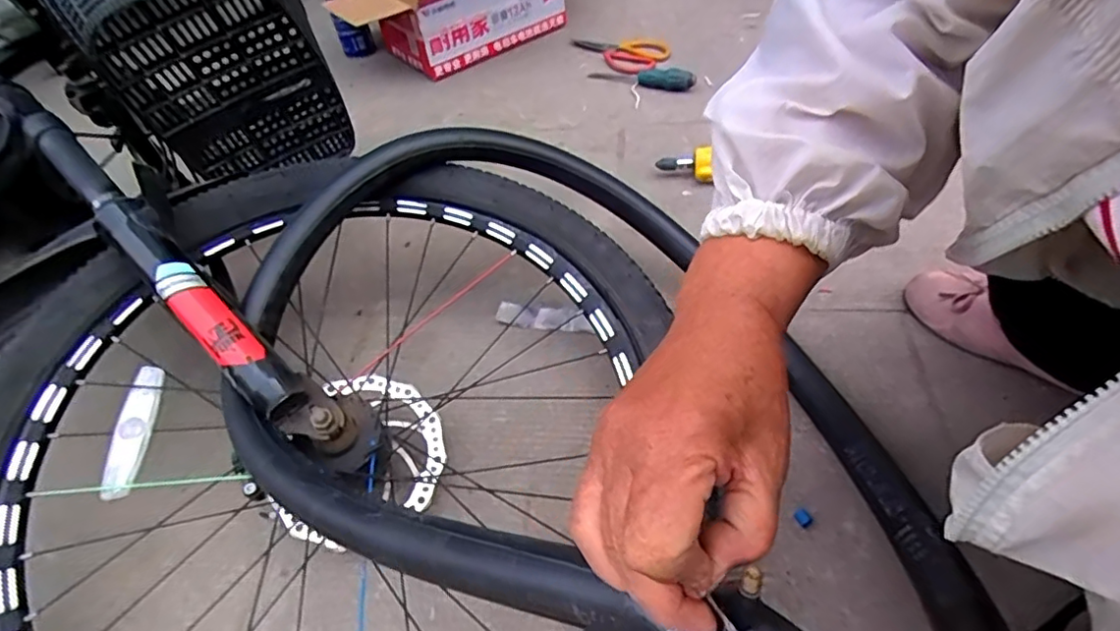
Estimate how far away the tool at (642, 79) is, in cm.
100.0
